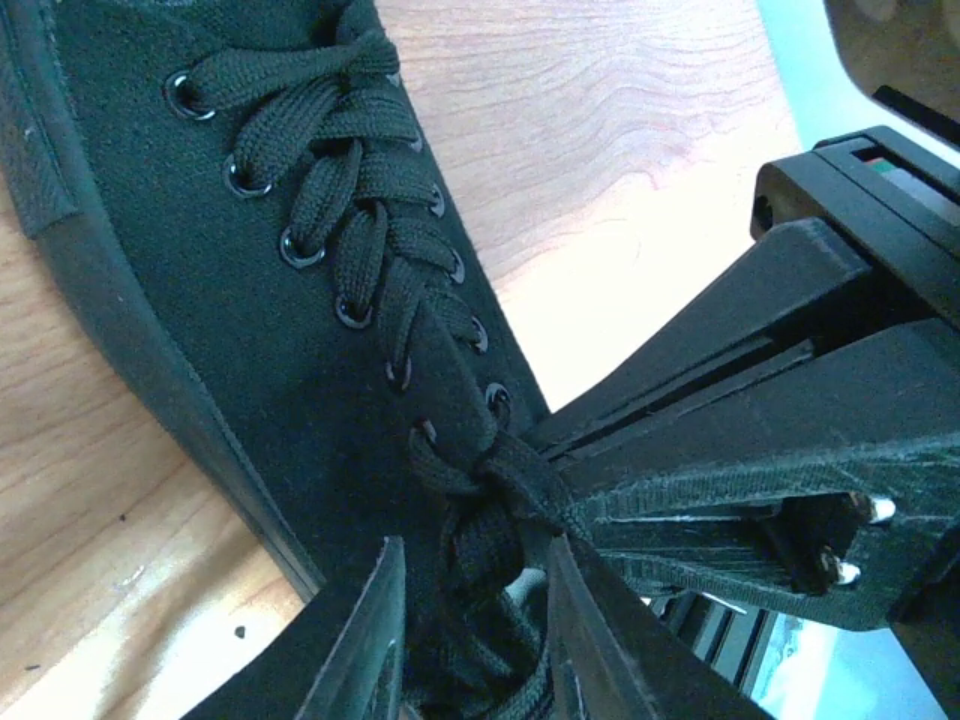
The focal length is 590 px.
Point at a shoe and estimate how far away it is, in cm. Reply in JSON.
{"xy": [234, 206], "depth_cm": 11.3}
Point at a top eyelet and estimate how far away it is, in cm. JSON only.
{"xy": [177, 101], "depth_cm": 10.7}
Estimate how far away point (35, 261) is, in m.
0.119
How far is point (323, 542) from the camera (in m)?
0.120
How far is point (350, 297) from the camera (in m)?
0.116
